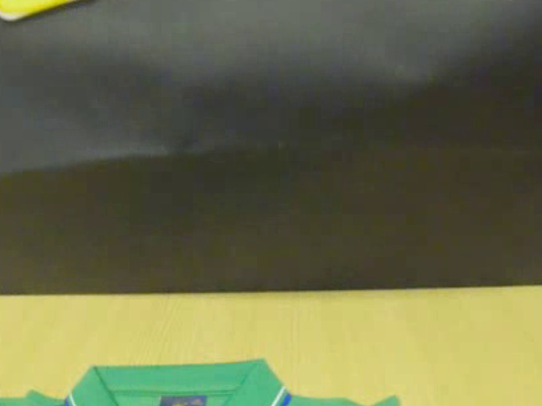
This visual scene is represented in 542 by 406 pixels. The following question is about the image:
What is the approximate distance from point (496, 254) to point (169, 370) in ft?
1.136

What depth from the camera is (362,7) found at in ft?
0.931

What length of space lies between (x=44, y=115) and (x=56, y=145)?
34mm

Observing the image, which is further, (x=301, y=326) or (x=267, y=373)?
(x=301, y=326)

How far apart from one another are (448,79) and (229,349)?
31.7cm

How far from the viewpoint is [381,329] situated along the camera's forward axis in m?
0.374

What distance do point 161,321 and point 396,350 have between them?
22.6 cm

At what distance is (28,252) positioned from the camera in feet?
1.289

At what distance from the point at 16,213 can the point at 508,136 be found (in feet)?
1.500

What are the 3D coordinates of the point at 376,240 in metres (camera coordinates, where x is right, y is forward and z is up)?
(0.099, 0.390, -0.036)

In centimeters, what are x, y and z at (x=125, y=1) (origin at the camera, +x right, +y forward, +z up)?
(-10.1, 29.1, 18.9)

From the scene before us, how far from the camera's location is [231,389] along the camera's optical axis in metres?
0.299

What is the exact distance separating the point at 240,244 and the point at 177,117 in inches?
5.72

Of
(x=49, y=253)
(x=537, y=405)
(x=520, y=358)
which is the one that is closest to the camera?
(x=537, y=405)

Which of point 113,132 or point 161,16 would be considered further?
point 113,132

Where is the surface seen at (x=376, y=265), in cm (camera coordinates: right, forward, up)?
(10.5, 41.0, -6.6)

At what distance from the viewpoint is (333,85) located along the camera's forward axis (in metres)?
0.309

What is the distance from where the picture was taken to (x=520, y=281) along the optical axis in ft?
1.389

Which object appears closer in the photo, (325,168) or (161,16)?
(161,16)

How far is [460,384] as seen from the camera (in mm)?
301

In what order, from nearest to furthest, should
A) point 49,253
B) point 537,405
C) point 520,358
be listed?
point 537,405, point 520,358, point 49,253

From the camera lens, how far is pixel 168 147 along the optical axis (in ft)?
1.097

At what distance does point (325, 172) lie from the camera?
13.68 inches
